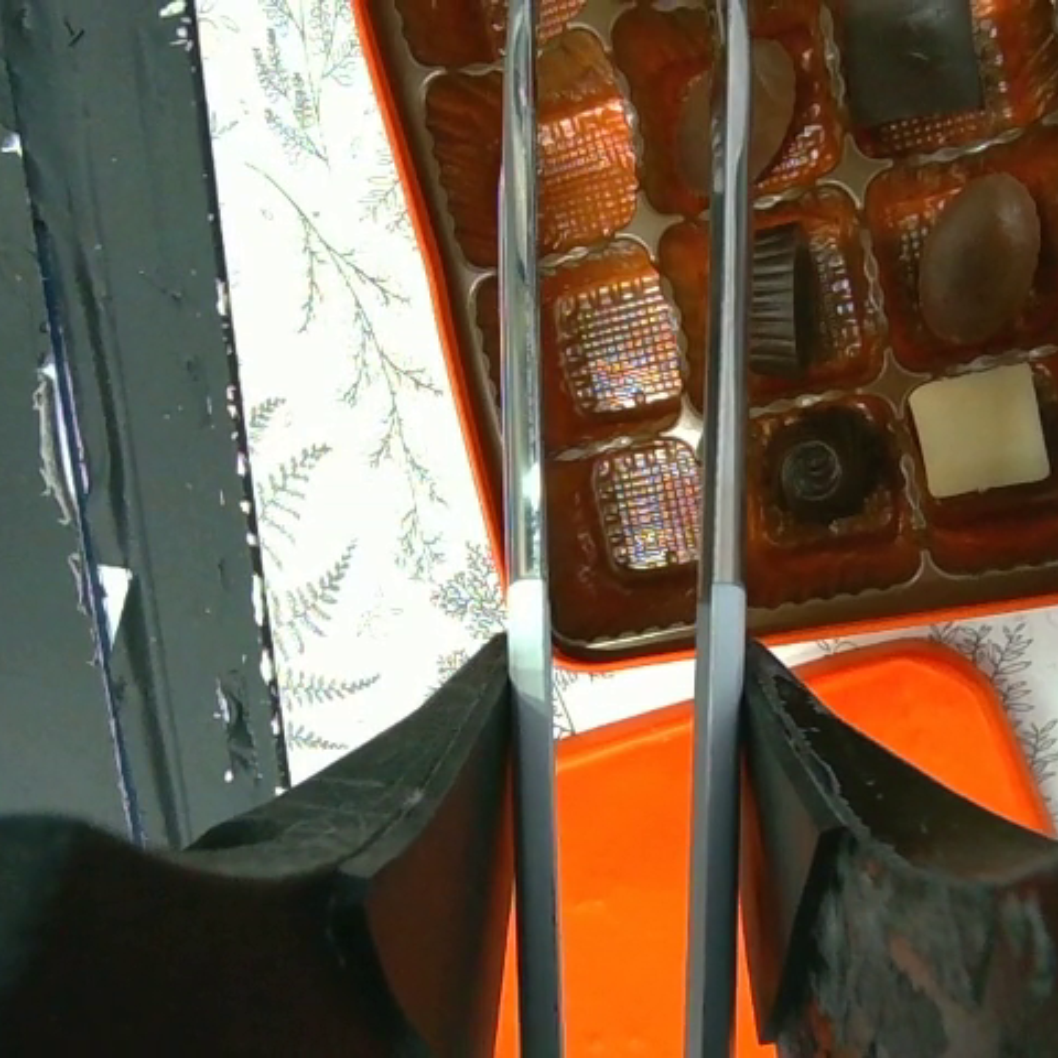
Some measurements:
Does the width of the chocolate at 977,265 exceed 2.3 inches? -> nope
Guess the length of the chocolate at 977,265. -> 1.4 inches
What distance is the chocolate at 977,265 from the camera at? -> 8.2 inches
